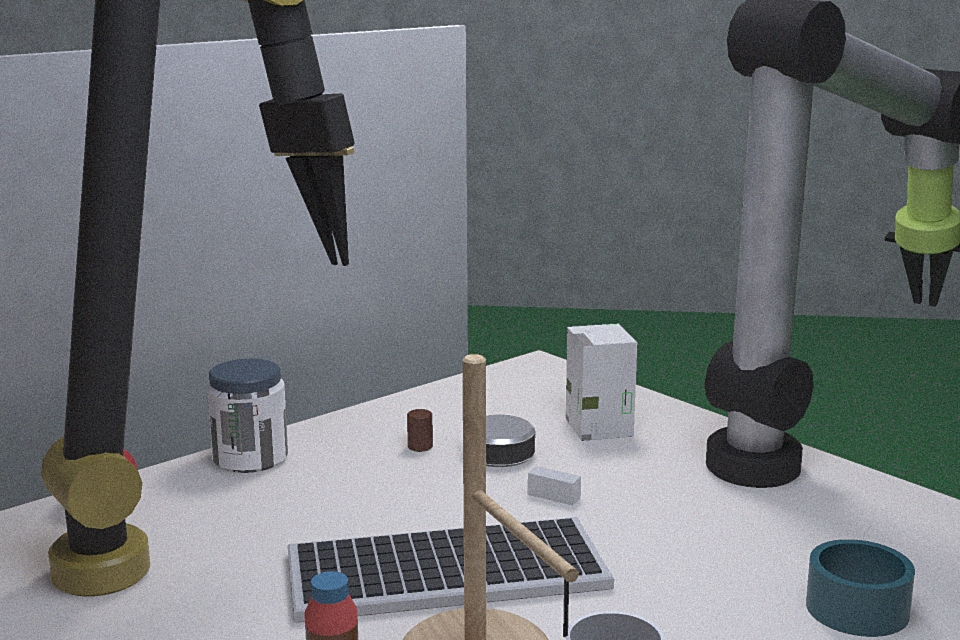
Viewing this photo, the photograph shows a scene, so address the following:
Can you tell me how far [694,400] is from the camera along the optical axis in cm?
360.6

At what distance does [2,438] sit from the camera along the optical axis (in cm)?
149.9

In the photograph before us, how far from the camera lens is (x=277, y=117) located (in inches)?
48.41

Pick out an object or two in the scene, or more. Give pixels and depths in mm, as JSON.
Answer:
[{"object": "jar", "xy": [247, 415], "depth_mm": 1392}]

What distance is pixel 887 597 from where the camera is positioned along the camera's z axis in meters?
1.08

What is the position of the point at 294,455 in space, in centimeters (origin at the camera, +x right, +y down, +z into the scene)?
(-22.2, 16.2, 146.6)

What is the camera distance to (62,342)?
152.1cm

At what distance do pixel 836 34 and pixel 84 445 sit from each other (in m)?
0.85

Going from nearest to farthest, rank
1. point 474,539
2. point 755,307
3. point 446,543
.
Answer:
point 474,539, point 446,543, point 755,307

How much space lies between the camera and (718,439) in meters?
1.42

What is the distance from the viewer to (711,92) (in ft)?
13.77

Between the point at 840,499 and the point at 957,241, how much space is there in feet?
1.30

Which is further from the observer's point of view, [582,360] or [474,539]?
[582,360]

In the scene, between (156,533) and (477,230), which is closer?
(156,533)

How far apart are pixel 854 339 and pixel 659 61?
3.781 feet

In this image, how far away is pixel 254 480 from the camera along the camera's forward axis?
1.40m

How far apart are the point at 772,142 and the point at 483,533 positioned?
0.55m

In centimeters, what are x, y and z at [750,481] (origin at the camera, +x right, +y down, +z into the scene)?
(30.3, 18.1, 137.3)
